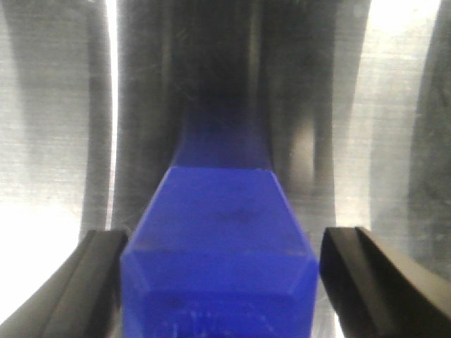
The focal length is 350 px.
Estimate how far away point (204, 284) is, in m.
0.075
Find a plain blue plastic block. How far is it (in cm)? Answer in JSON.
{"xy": [220, 263], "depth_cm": 7.8}
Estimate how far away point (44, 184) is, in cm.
14.6
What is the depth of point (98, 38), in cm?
13.2
